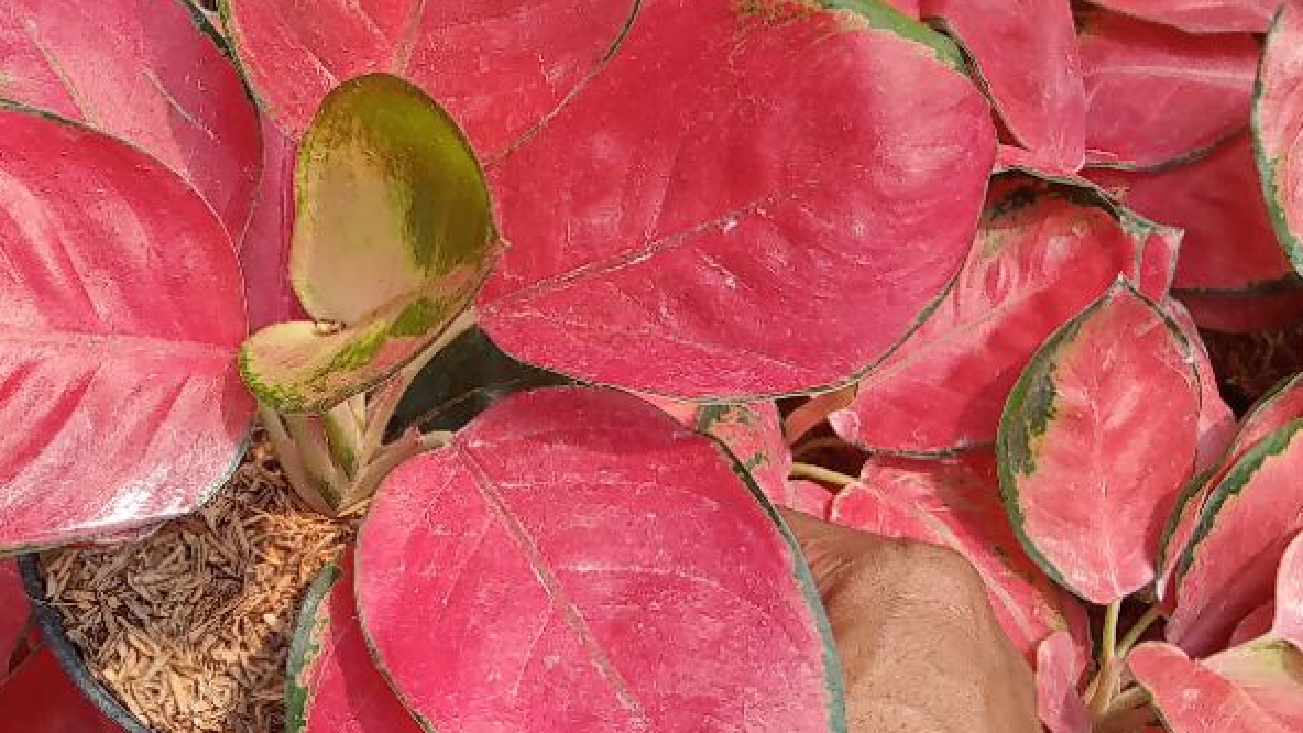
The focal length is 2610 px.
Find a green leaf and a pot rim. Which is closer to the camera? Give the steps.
Green leaf: pixel (375, 245), depth ≈ 54.3 cm
Pot rim: pixel (113, 703), depth ≈ 62.3 cm
Comparison: 54.3 < 62.3
Closer to the camera: green leaf
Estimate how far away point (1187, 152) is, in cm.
85.2
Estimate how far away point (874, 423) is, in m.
0.79
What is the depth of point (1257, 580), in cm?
76.0
